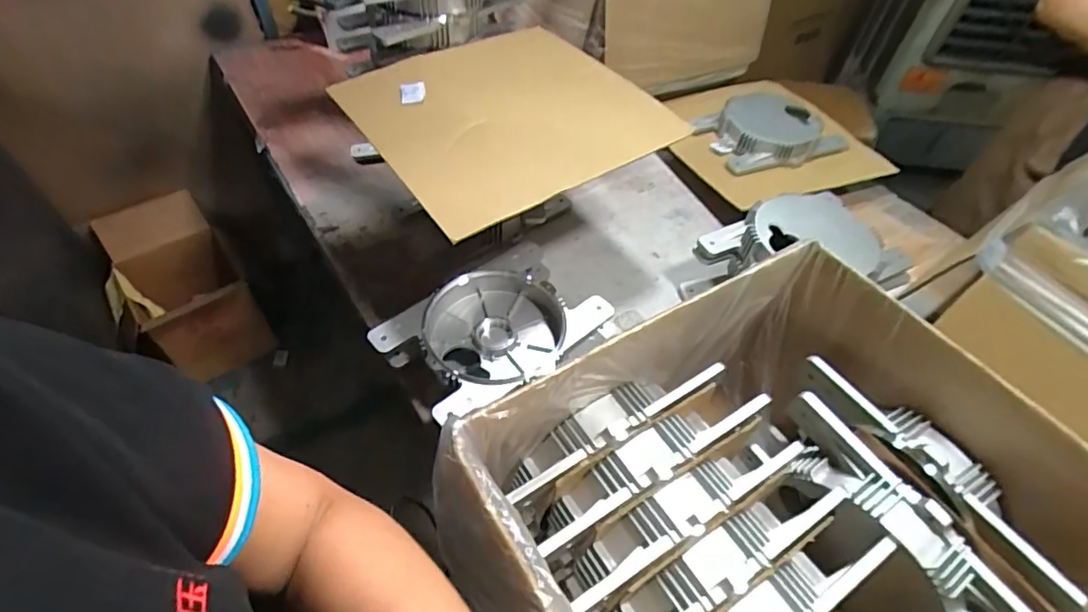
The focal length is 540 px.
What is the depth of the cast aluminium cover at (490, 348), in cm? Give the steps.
Endpoints: (431, 413), (610, 304)
Actual size ≈ 28.5 cm
Size in the image = √((610 − 431)² + (413 − 304)²) = 210 px
Depth = focal length × actual size / size in the image = 540 × 28.5 / 210 = 73.3 cm
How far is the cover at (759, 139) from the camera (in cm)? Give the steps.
Endpoints: (691, 122), (847, 148)
Actual size ≈ 30.7 cm
Size in the image = √((847 − 691)² + (148 − 122)²) = 158 px
Depth = focal length × actual size / size in the image = 540 × 30.7 / 158 = 104.9 cm
